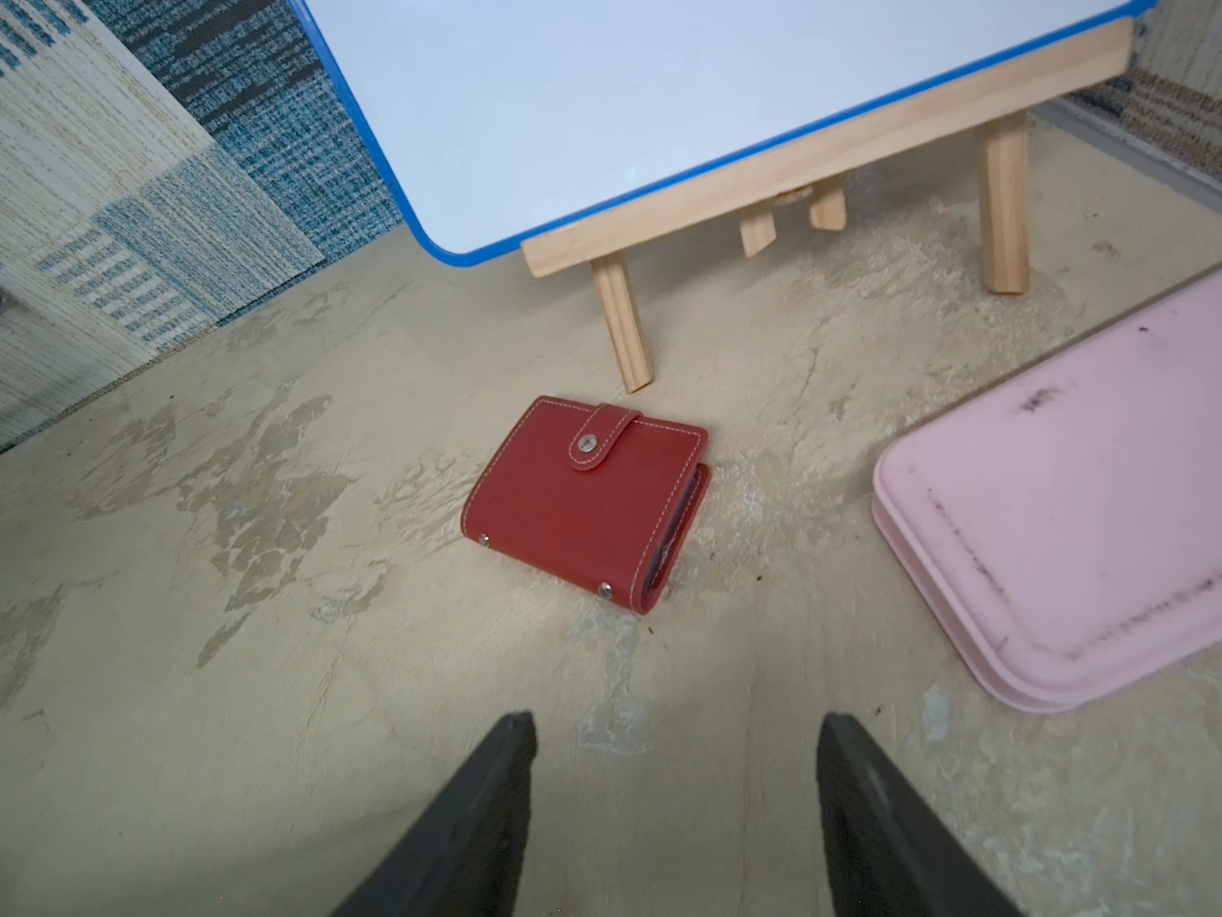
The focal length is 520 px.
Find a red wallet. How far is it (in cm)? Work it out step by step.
Position in the image: (589, 488)
Edges: (552, 573), (623, 408)
Span in the image = sqrt((623 - 552)**2 + (573 - 408)**2) = 180 px
Actual span ~ 7.9 cm
Distance = focal length * actual span / span in the image = 520 * 7.9 / 180 = 22.8 cm
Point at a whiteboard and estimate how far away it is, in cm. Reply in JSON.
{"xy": [528, 112], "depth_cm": 20.6}
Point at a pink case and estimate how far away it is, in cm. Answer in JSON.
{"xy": [1180, 479], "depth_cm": 15.2}
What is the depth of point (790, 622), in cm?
19.7
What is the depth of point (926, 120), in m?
0.183
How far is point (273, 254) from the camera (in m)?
0.503
